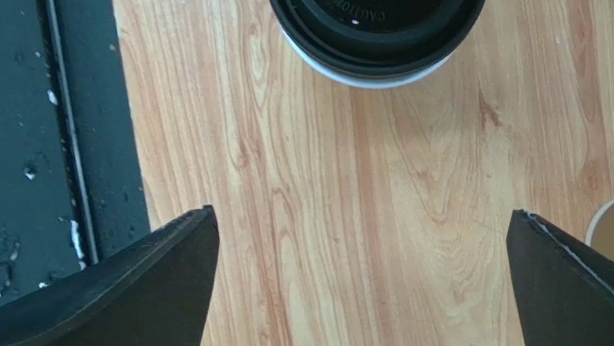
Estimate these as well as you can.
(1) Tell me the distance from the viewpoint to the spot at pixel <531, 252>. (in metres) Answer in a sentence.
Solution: The image puts the spot at pixel <531, 252> at a depth of 0.125 m.
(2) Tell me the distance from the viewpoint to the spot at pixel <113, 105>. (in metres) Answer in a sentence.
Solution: The image puts the spot at pixel <113, 105> at a depth of 0.354 m.
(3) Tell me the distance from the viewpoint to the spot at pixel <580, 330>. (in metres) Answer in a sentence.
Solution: The image puts the spot at pixel <580, 330> at a depth of 0.096 m.
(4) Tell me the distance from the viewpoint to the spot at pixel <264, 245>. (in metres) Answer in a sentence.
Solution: The image puts the spot at pixel <264, 245> at a depth of 0.358 m.
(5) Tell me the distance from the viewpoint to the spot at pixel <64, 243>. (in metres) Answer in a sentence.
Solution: The image puts the spot at pixel <64, 243> at a depth of 0.357 m.
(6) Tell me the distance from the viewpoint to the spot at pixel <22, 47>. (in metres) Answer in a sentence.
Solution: The image puts the spot at pixel <22, 47> at a depth of 0.347 m.
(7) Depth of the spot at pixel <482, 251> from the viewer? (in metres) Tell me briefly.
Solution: The spot at pixel <482, 251> sits 0.358 m from the camera.
